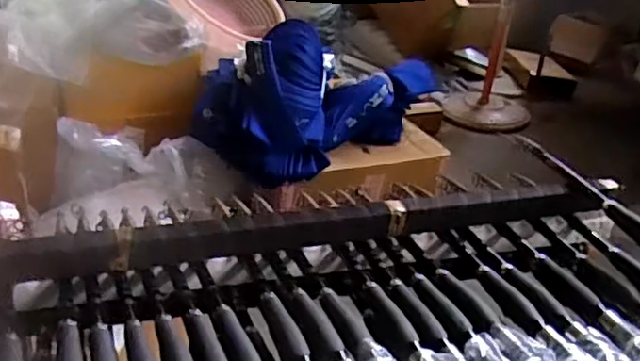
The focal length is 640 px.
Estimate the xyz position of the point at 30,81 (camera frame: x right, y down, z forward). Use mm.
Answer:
(-685, -234, 1525)

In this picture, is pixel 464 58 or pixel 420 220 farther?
pixel 464 58

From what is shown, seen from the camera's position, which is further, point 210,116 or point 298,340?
point 210,116

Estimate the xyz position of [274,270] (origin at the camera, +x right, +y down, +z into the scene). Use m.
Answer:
(-0.051, 0.101, 0.726)

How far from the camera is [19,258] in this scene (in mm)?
654

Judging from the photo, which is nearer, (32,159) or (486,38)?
(32,159)

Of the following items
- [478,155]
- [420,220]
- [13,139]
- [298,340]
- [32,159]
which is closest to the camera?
[298,340]

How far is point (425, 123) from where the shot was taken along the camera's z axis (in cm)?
253.4

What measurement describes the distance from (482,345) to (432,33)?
2315mm

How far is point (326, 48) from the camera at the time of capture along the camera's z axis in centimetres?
266.1

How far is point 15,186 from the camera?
1398 millimetres

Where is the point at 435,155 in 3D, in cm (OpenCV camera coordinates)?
(30.6, -6.5, 170.2)

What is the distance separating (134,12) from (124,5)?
3.0 cm

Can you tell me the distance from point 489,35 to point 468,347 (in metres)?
2.259

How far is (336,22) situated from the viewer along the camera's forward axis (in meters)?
2.656

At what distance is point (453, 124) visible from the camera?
8.497ft

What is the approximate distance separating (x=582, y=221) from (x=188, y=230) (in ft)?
1.747

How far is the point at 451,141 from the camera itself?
2584mm

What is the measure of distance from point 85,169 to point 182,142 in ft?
0.873

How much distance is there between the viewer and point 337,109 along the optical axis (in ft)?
5.319

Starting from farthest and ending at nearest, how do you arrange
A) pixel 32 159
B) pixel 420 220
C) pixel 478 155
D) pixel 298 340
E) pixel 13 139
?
pixel 478 155 > pixel 32 159 > pixel 13 139 > pixel 420 220 > pixel 298 340

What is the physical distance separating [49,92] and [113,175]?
251mm

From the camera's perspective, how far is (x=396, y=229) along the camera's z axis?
77.2 centimetres
